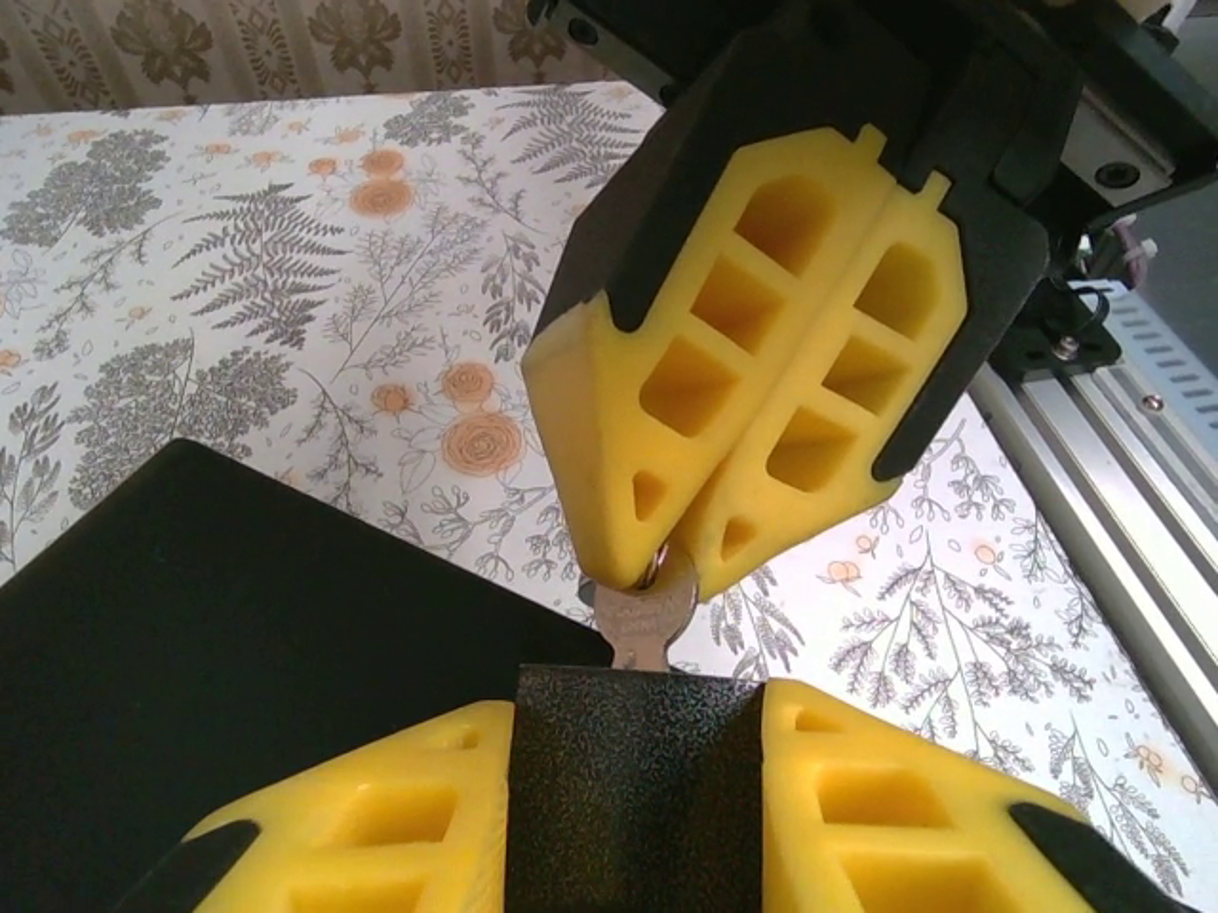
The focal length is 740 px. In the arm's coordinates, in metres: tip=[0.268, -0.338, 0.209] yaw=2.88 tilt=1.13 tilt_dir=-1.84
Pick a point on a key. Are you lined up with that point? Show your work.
Key: pixel (640, 619)
Where the gripper would land if lowered vertically: (629, 728)
Offset right in the picture ~ 0.002 m
Offset up in the picture ~ 0.013 m
Picture right, in the arm's axes = (cos(yaw), sin(yaw)) = (cos(2.88), sin(2.88)) = (-0.966, 0.259)
Picture up, in the arm's axes = (-sin(yaw), cos(yaw)) = (-0.259, -0.966)
Move = offset right * picture right + offset up * picture up = 0.002 * (-0.966, 0.259) + 0.013 * (-0.259, -0.966) = (-0.005, -0.012) m
Target = tip + move = (0.268, -0.338) + (-0.005, -0.012) = (0.263, -0.350) m
Distance to move = sqrt((-0.005)**2 + (-0.012)**2) = 0.013 m
Lined up (within 0.02 m)? 0.013 < 0.02, so yes
